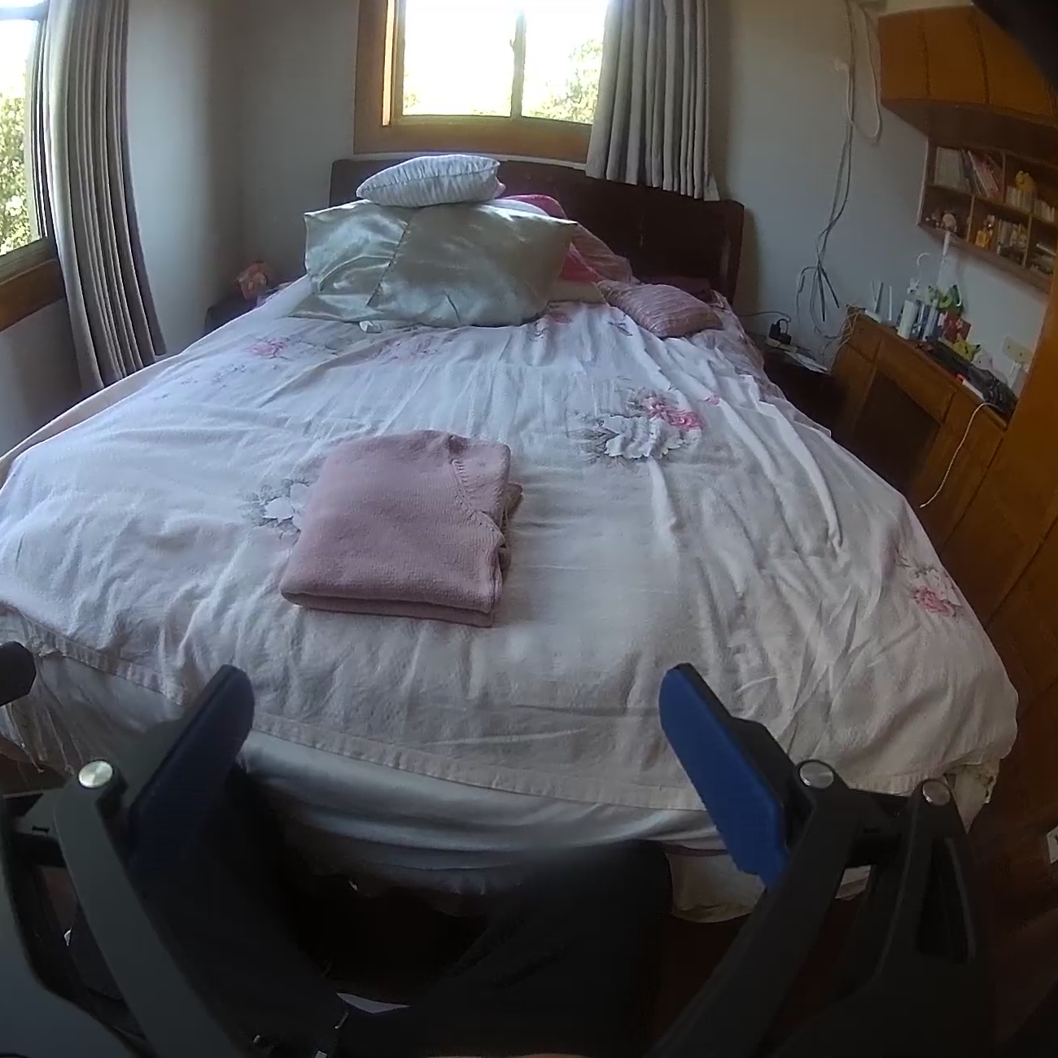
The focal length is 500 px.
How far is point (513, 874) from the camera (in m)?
0.435
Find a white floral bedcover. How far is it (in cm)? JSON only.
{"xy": [738, 570], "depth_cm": 52.4}
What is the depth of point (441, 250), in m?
1.126
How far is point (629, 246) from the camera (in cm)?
174.2
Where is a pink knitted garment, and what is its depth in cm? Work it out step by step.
Pixel: (405, 530)
Edge pixels: (304, 506), (506, 545)
Size in the image = √((506 − 304)² + (545 − 506)²) = 206 px
Real size ≈ 22.5 cm
Depth = focal length × real size ÷ size in the image = 500 × 22.5 ÷ 206 = 54.6 cm
